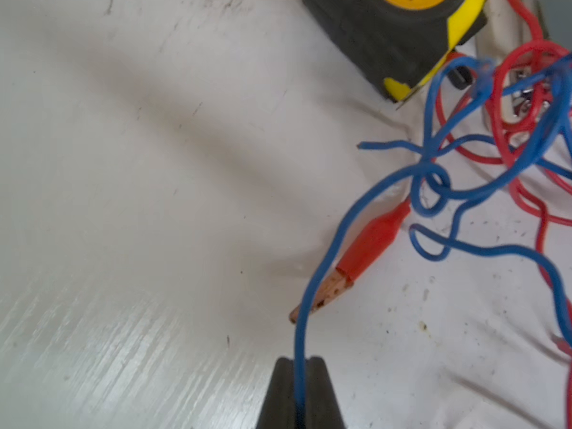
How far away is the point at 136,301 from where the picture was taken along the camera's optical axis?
0.134 m

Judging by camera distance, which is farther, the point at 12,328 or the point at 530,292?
the point at 530,292

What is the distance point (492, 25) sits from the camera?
0.485ft

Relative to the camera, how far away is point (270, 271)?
0.464ft

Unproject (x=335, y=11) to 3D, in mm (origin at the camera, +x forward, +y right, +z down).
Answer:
(124, 20, -77)

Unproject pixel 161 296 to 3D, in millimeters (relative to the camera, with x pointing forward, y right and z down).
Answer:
(136, -51, 31)

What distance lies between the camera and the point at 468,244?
152mm

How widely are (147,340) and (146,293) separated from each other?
1.7 centimetres

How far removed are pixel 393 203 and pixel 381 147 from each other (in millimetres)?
25

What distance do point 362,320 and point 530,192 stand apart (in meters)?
0.108

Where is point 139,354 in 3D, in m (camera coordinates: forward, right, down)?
(0.134, -0.058, 0.052)

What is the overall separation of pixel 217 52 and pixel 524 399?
0.691 ft

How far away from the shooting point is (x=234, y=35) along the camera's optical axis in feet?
0.470

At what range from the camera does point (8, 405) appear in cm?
12.8

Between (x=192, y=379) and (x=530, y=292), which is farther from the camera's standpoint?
(x=530, y=292)

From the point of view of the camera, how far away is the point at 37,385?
0.424 ft

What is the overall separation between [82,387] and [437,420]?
151 mm

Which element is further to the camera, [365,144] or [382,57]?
[365,144]

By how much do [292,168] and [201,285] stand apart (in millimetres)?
61

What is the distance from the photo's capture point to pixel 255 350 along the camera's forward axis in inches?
5.49

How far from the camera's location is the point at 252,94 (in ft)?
0.470
